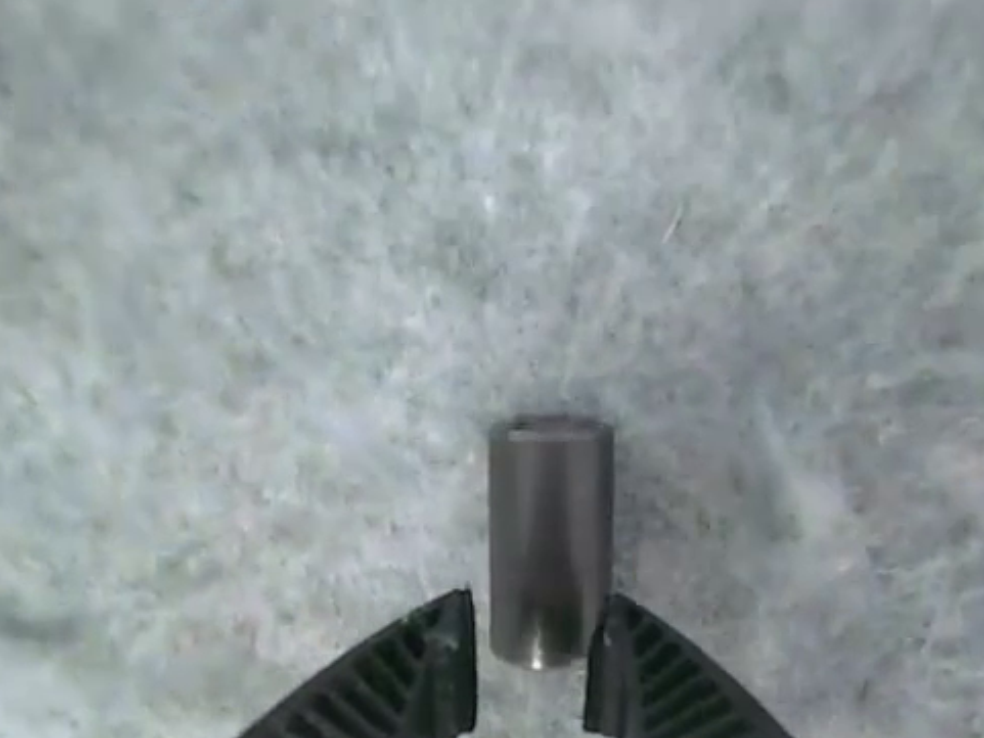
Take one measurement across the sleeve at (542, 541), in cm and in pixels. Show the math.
Actual size ≈ 1.7 cm
Edges: (489, 541), (612, 541)
Apparent size = 612 - 489 = 123 px
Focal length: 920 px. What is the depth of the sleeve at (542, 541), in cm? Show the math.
Distance from the camera = focal length · actual size / apparent size = 920 · 1.7 / 123 = 12.7 cm
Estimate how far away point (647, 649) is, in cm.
11.6
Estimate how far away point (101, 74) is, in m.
0.132
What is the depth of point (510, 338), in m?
0.136
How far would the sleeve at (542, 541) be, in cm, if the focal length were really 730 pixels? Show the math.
Distance from the camera = focal length · actual size / apparent size = 730 · 1.7 / 123 = 10.1 cm
